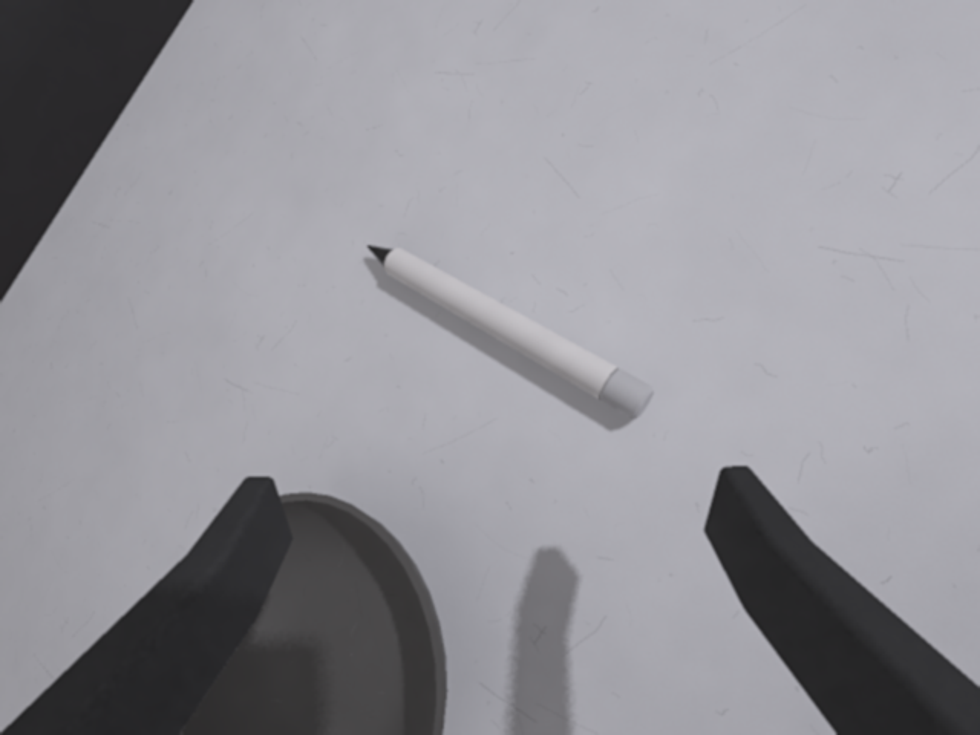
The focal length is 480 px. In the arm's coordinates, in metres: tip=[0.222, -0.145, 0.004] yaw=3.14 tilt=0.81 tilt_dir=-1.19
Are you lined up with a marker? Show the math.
Marker: pixel (519, 333)
Where the gripper would land, going straight down: (571, 492)
Offset right in the image ≈ -0.013 m
Offset up in the image ≈ 0.060 m
Image right, in the arm's axes = (cos(yaw), sin(yaw)) = (cos(3.14), sin(3.14)) = (-1.000, 0.002)
Image up, in the arm's axes = (-sin(yaw), cos(yaw)) = (-0.002, -1.000)
Move = offset right × image right + offset up × image up = -0.013 × (-1.000, 0.002) + 0.060 × (-0.002, -1.000) = (0.013, -0.060) m
New position = tip + move = (0.222, -0.145) + (0.013, -0.060) = (0.235, -0.205) m
Distance to move = √(0.013² + (-0.060)²) = 0.061 m
Lined up (within 0.02 m)? 0.061 ≥ 0.02, so no
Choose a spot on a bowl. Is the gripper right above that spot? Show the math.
Bowl: pixel (336, 637)
Where the gripper would land, going straight down: (571, 492)
Offset right in the image ≈ -0.101 m
Offset up in the image ≈ -0.056 m
Image right, in the arm's axes = (cos(yaw), sin(yaw)) = (cos(3.14), sin(3.14)) = (-1.000, 0.002)
Image up, in the arm's axes = (-sin(yaw), cos(yaw)) = (-0.002, -1.000)
Move = offset right × image right + offset up × image up = -0.101 × (-1.000, 0.002) + (-0.056) × (-0.002, -1.000) = (0.101, 0.056) m
New position = tip + move = (0.222, -0.145) + (0.101, 0.056) = (0.323, -0.089) m
Distance to move = √(0.101² + 0.056²) = 0.115 m
Lined up (within 0.02 m)? 0.115 ≥ 0.02, so no
